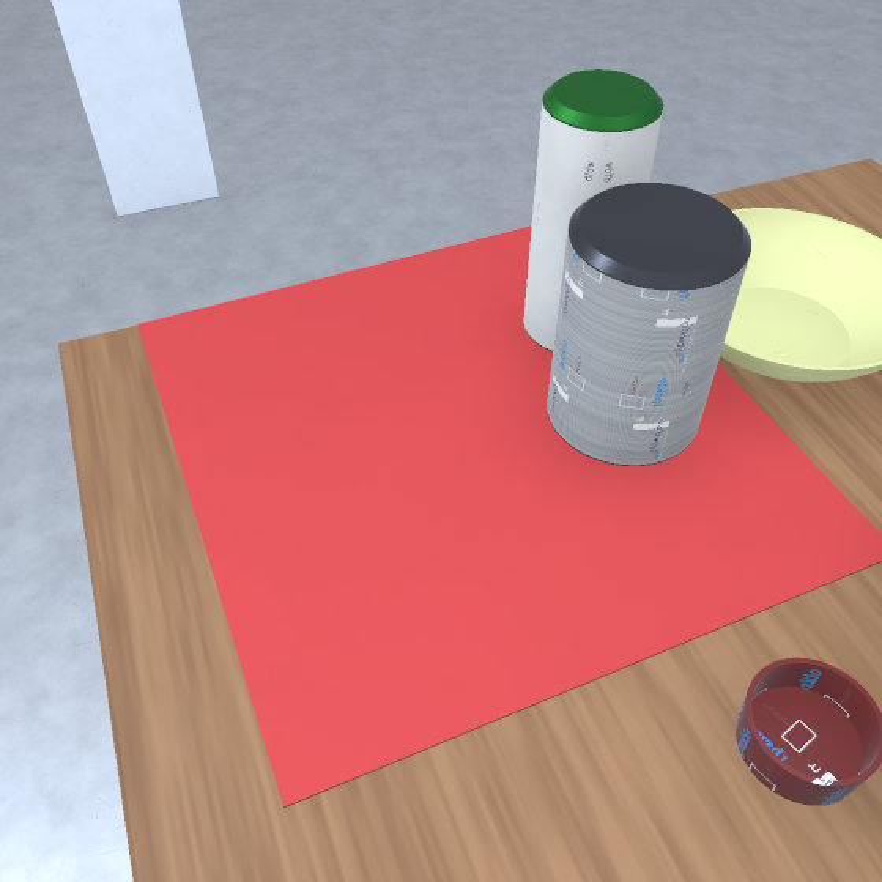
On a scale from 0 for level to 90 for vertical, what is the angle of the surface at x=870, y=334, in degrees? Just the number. 39
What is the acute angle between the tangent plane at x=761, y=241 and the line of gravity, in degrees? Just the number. 42
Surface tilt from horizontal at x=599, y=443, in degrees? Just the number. 90
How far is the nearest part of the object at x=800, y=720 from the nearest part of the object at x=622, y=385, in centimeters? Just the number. 11
